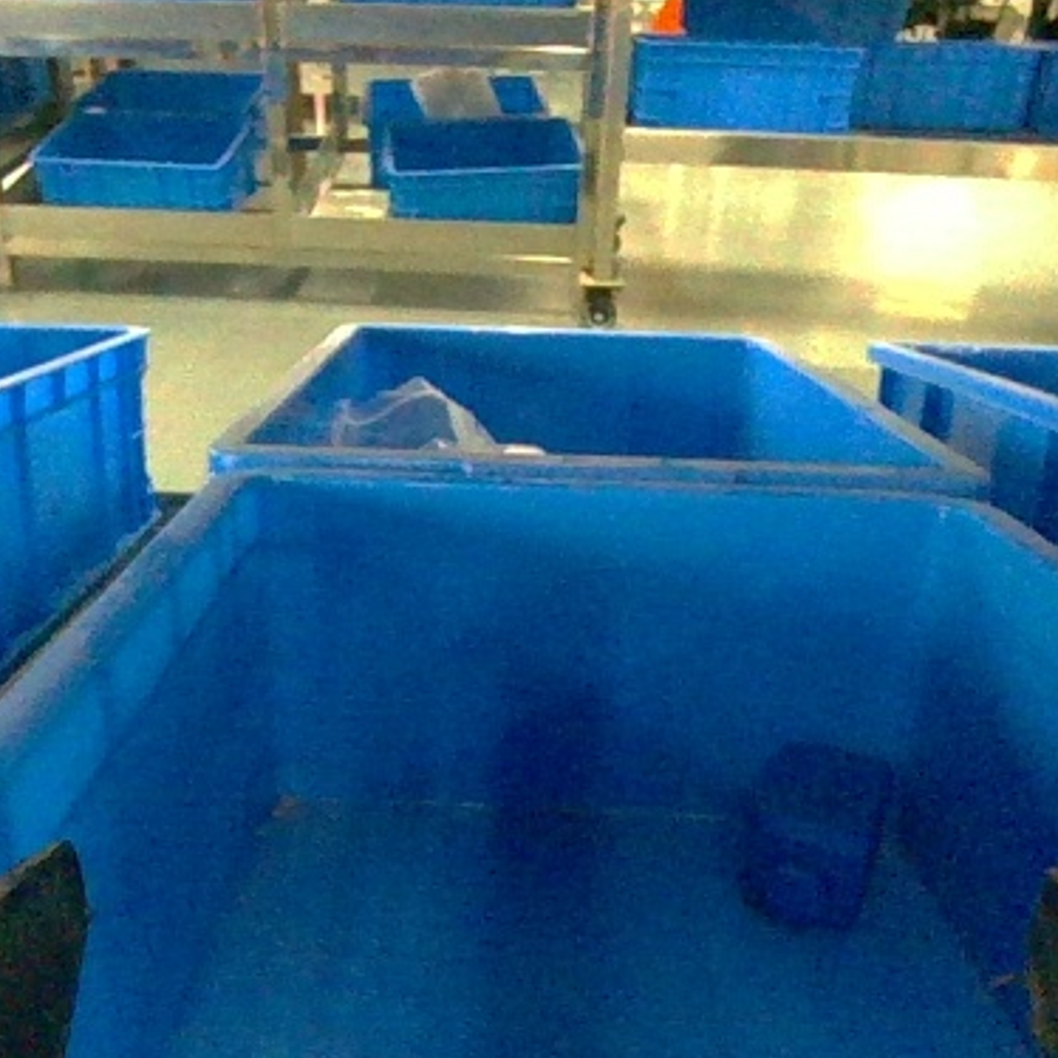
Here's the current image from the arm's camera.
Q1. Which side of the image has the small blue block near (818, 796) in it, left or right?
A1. Right.

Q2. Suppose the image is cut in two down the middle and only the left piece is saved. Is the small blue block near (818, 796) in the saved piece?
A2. No.

